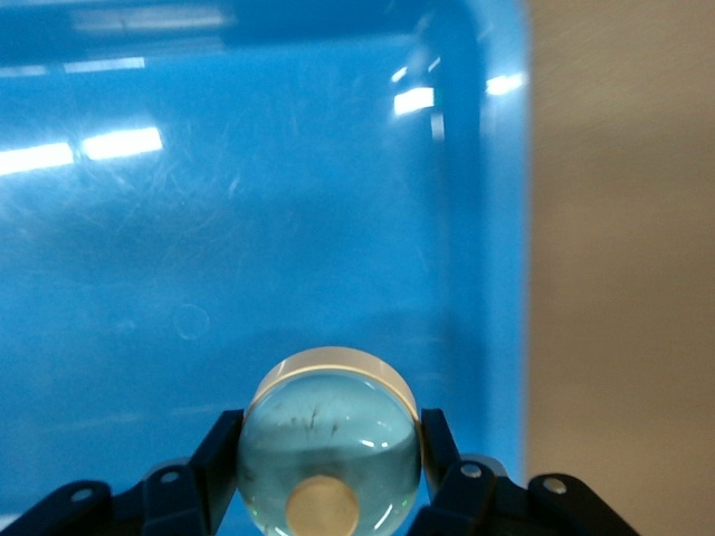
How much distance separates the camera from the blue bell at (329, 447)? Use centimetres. About 12.3 cm from the camera.
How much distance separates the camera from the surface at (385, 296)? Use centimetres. About 18.8 cm from the camera.
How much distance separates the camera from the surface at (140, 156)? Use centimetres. About 17.2 cm from the camera.
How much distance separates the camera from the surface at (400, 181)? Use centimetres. About 17.7 cm from the camera.
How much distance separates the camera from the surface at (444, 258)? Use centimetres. About 18.4 cm from the camera.
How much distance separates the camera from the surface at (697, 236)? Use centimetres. About 18.9 cm from the camera.
